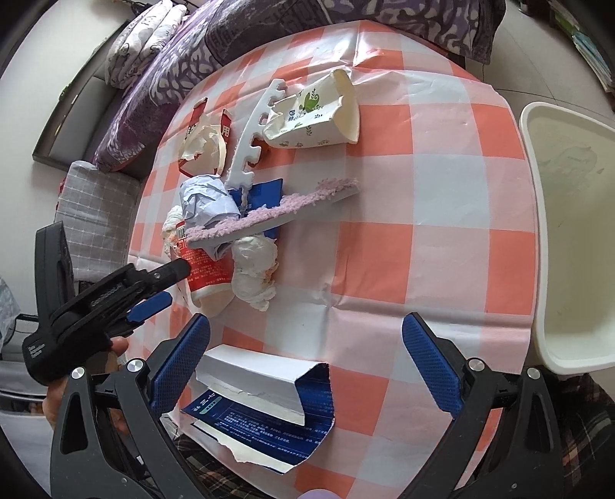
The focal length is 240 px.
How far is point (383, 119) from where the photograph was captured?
175 mm

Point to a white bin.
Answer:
[576, 249]

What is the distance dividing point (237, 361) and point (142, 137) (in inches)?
36.00

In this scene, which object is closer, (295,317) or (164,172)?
(295,317)

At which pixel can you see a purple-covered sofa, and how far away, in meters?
(154,88), 0.450 meters

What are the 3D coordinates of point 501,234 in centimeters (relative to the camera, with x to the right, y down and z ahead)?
(13.0, -1.1, 11.9)

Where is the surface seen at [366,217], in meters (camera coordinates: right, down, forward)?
(0.044, -0.025, 0.172)

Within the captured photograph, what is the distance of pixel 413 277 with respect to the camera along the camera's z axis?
0.487 feet

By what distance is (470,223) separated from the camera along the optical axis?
5.22 inches

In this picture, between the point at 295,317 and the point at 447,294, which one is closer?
the point at 447,294

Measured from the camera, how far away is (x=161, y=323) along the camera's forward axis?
294 mm

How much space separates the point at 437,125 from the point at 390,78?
0.249 feet

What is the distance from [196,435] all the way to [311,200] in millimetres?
338

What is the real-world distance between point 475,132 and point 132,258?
559 millimetres

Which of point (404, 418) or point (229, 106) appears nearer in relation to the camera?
point (404, 418)

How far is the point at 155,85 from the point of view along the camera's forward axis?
1.459 ft

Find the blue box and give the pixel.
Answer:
[265, 407]

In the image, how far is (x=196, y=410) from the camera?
0.575 ft

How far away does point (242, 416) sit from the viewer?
0.565ft

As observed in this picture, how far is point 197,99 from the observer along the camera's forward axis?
0.370m
